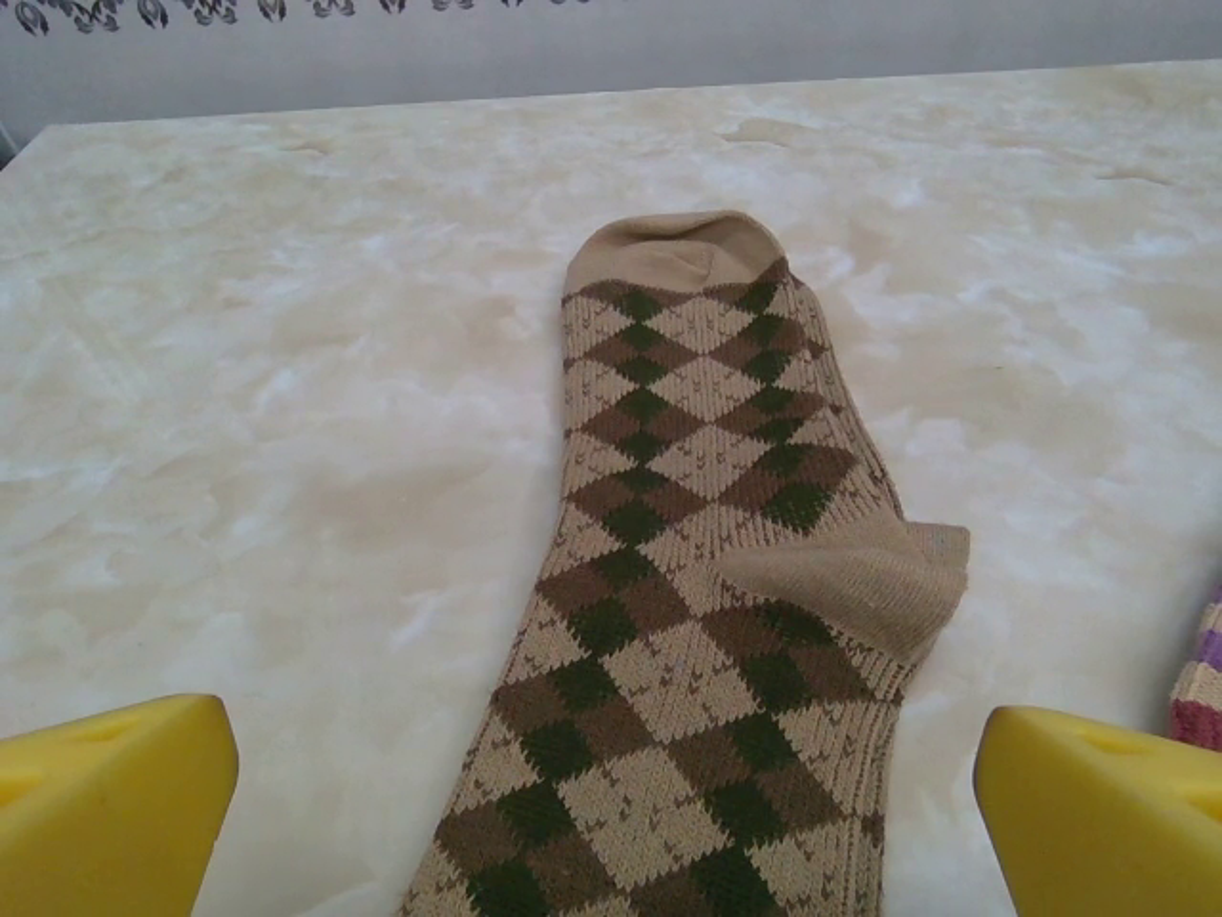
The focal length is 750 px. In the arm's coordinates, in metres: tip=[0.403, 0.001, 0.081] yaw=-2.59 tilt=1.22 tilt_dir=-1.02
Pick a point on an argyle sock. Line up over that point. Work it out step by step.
Argyle sock: pixel (680, 749)
Spot straight below the gripper: (606, 878)
Offset right in the picture ≈ 0.015 m
Offset up in the picture ≈ 0.024 m
Picture right, in the arm's axes = (cos(yaw), sin(yaw)) = (cos(-2.59), sin(-2.59)) = (-0.852, -0.524)
Picture up, in the arm's axes = (-sin(yaw), cos(yaw)) = (0.524, -0.852)
Move = offset right · picture right + offset up · picture up = 0.015 · (-0.852, -0.524) + 0.024 · (0.524, -0.852) = (0.000, -0.028) m
Target = tip + move = (0.403, 0.001) + (0.000, -0.028) = (0.403, -0.027) m
Length of the move = √(0.000² + (-0.028)²) = 0.028 m
Already lined up (within 0.02 m)? 0.028 ≥ 0.02, so no
